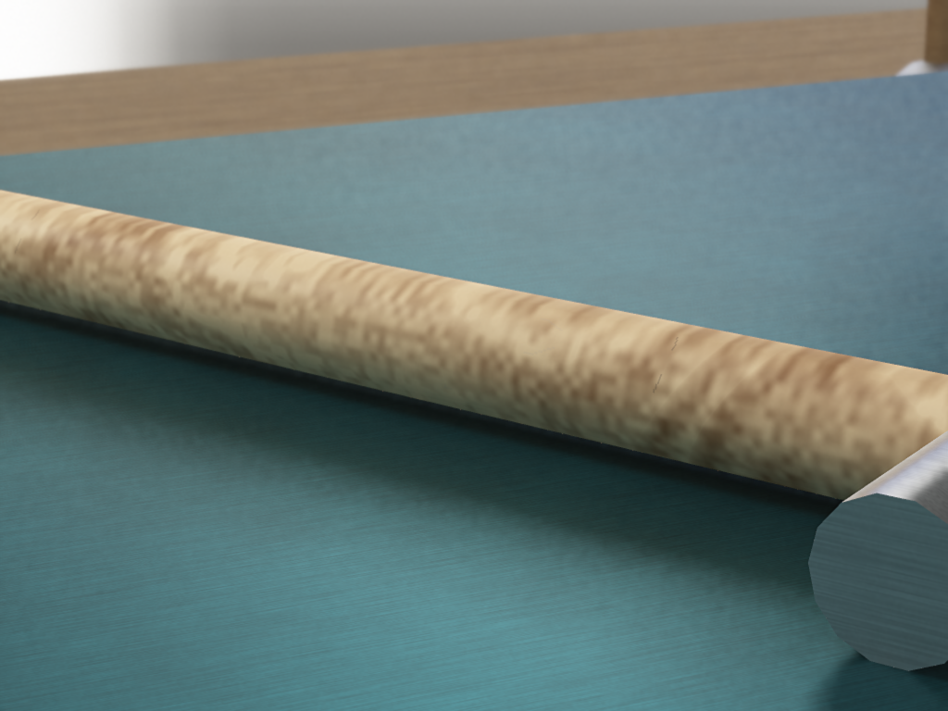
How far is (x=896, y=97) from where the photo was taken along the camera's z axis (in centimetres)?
71.3

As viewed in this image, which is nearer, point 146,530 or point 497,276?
point 146,530

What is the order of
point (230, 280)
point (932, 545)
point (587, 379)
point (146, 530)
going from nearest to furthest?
point (932, 545) → point (146, 530) → point (587, 379) → point (230, 280)

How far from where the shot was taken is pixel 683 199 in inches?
22.77

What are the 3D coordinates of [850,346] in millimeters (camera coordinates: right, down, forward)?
(81, -2, 452)

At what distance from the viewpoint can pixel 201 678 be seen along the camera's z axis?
12.01 inches

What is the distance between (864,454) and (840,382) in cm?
1.3

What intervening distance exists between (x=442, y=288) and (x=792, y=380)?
0.08 m

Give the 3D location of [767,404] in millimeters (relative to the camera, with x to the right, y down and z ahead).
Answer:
(50, 8, 360)

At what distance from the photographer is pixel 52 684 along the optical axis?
0.995ft

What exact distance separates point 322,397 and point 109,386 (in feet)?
0.15

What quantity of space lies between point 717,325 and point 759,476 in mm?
103

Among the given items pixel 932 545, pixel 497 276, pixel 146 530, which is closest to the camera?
pixel 932 545

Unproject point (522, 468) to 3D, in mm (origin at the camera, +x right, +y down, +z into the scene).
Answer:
(9, 21, 384)

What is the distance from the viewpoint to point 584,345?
1.255ft

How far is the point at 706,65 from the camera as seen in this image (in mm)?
4888

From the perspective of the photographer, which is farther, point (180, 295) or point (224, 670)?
point (180, 295)

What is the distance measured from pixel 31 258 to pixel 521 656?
0.19 metres

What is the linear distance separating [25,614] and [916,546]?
0.444ft

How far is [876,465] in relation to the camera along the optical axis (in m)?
0.35

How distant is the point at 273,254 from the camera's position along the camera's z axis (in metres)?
0.43

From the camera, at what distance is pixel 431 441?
398mm

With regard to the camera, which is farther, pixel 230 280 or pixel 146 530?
pixel 230 280
